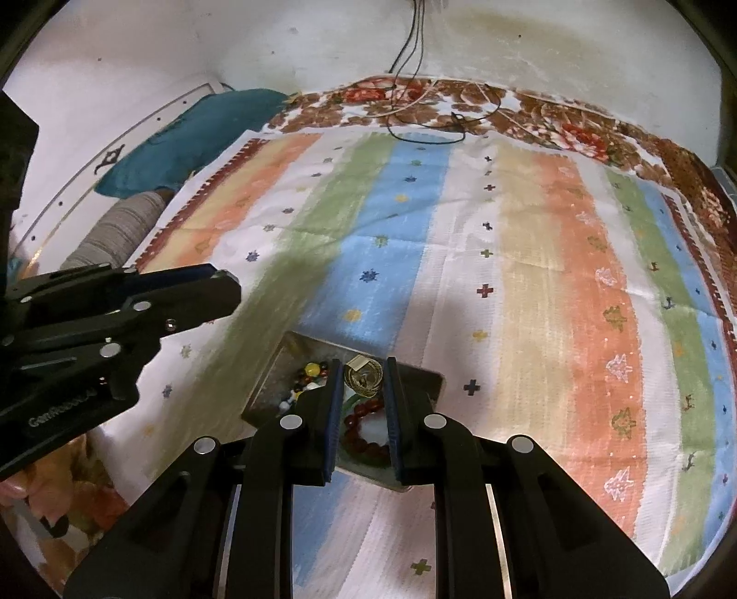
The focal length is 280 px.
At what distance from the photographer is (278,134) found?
2.347 ft

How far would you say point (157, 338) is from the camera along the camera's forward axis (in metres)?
0.076

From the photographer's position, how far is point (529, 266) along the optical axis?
31.5 centimetres

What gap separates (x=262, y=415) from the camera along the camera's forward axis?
0.696ft

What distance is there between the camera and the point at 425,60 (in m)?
0.642

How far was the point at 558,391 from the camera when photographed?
224 millimetres

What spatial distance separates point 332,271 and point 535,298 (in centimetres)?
25.4

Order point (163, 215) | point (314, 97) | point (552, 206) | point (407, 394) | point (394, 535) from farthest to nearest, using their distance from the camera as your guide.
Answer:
point (314, 97)
point (163, 215)
point (552, 206)
point (394, 535)
point (407, 394)

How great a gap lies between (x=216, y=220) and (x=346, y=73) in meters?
0.727

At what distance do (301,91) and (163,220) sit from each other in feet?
2.376

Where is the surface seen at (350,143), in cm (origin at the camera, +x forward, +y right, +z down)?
(58.9, -4.0, -36.9)

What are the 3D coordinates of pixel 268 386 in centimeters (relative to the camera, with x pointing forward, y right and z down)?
(22.5, -8.5, 7.3)

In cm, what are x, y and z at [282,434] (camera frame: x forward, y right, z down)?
(7.0, -2.4, 3.7)

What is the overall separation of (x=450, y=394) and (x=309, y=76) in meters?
1.105

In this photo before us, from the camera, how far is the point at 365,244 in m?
0.381

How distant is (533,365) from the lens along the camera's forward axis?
245mm

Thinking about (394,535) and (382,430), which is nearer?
(394,535)

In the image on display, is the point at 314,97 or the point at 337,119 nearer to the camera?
the point at 337,119

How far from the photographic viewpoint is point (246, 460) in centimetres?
6.4

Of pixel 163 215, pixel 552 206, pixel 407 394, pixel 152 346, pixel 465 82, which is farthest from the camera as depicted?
pixel 465 82

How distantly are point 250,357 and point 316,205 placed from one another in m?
0.279

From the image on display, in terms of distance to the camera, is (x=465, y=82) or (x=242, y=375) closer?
(x=242, y=375)

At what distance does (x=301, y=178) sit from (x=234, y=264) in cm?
24.0
